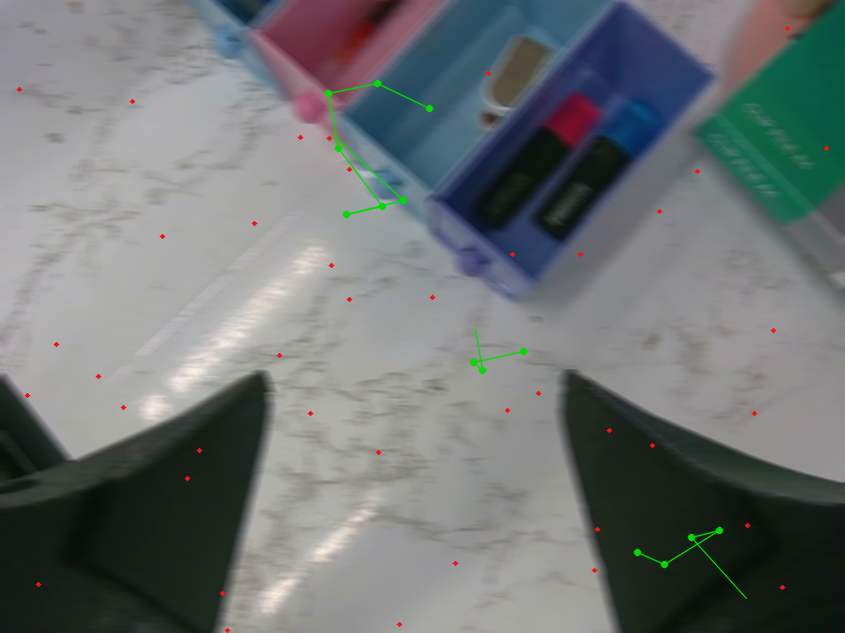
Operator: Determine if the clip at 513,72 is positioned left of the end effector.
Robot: No.
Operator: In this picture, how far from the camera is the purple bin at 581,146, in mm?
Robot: 357 mm.
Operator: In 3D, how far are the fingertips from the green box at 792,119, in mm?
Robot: 316 mm.
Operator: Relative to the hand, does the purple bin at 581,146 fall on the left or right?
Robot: Right.
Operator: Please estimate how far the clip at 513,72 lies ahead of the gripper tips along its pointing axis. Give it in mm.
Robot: 252 mm.
